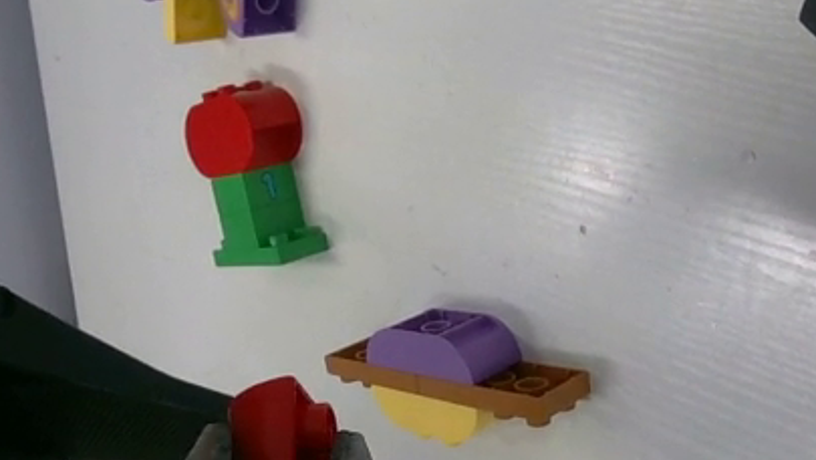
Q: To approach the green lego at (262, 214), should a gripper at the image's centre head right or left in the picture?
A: left
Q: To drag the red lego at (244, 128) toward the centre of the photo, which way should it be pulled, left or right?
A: right
